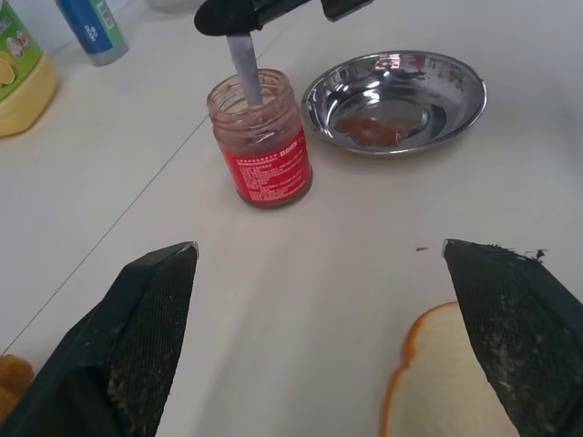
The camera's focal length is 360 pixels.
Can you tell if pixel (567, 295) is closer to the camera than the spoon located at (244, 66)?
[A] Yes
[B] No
A
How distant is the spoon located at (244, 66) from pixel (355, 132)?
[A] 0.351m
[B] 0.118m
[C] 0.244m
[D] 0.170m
B
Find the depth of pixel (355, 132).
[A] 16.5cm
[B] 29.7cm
B
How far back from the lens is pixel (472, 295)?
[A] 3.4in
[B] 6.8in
A
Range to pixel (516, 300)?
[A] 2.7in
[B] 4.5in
A
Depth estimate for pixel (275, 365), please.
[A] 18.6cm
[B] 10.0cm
A
